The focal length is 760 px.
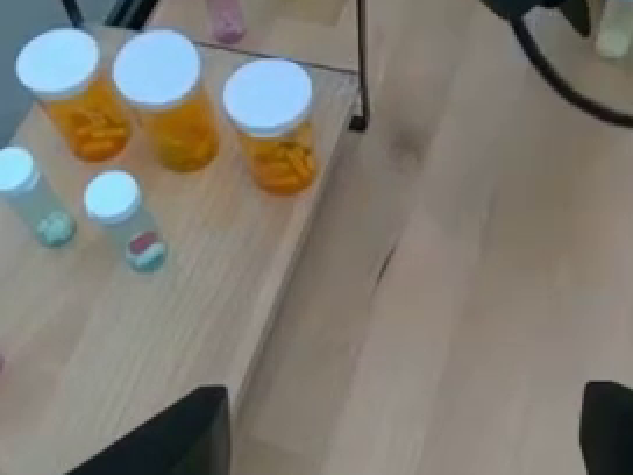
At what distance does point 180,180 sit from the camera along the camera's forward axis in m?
0.452

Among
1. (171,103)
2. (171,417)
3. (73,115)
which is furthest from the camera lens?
(73,115)

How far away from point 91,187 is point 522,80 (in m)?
0.301

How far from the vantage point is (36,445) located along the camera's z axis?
0.377m

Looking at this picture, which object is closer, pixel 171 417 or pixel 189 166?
pixel 171 417

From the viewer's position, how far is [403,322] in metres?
0.437

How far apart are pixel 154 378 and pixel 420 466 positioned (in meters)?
0.147

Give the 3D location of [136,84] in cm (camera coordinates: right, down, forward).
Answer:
(-9.2, -7.8, 39.9)

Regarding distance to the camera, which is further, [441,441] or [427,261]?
[427,261]

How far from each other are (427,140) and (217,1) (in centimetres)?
17.8

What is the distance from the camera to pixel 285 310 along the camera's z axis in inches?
17.72

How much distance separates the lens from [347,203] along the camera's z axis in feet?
1.589

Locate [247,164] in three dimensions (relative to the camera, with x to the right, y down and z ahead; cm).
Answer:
(-3.8, -4.0, 42.9)

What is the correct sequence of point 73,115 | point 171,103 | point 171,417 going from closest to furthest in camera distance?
point 171,417, point 171,103, point 73,115

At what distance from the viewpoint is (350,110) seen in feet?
1.529

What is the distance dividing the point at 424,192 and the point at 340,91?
82 mm

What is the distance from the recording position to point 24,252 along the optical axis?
43.6cm

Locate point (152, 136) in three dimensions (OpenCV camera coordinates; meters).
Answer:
(-0.091, -0.056, 0.429)

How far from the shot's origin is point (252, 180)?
0.446 meters

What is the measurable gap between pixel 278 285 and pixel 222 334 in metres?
0.040

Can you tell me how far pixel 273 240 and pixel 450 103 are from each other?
174mm

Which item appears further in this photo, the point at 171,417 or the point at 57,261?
the point at 57,261

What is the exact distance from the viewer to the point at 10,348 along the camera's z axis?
0.407m
